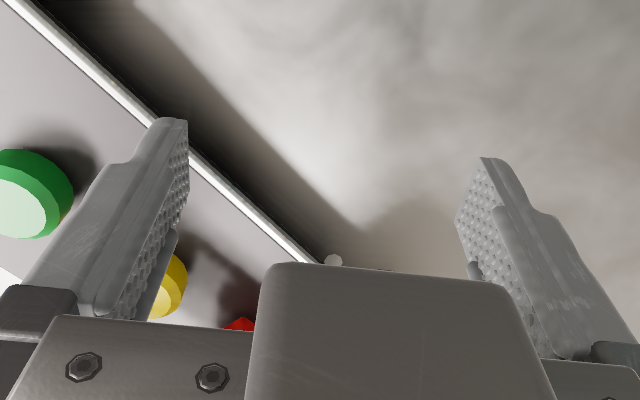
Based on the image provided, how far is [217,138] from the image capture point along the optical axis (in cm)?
23.6

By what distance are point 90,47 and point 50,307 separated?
166mm

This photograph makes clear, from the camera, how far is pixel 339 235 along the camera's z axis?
0.889 ft

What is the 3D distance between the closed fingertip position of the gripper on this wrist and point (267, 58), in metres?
0.082

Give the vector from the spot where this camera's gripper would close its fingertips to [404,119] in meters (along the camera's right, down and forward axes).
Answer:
(0.038, -0.031, 0.070)

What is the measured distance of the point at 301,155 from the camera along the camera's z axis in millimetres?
241

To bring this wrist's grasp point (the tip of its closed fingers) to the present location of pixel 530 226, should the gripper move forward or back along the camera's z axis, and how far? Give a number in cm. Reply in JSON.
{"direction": "back", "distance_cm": 3.5}

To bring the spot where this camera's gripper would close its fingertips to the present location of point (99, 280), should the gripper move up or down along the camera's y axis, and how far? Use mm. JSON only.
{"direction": "down", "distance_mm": 25}

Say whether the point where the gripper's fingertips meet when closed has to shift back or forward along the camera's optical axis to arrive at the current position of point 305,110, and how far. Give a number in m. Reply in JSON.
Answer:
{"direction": "forward", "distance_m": 0.068}

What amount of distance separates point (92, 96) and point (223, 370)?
0.164 meters

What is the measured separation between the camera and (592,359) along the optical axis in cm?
9.3

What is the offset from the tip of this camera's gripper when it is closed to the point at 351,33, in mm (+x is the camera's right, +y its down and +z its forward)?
(10, -64, 47)

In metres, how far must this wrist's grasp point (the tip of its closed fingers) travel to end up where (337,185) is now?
0.093

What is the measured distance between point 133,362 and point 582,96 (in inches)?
8.96

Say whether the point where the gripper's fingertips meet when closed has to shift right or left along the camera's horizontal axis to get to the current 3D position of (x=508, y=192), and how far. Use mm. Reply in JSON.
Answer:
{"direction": "right", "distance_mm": 52}

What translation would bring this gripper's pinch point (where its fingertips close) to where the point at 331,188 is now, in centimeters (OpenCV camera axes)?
(0.3, 0.3, 9.4)

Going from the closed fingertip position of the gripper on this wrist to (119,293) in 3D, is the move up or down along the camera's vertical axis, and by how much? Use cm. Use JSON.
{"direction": "down", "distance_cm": 2.8}

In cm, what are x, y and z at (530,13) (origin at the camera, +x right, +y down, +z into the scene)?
(9.0, -8.0, 19.9)

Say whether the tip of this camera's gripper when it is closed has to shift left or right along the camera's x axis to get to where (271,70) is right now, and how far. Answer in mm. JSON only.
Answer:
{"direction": "left", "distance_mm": 26}

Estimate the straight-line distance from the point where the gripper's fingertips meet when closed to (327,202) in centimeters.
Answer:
10.0
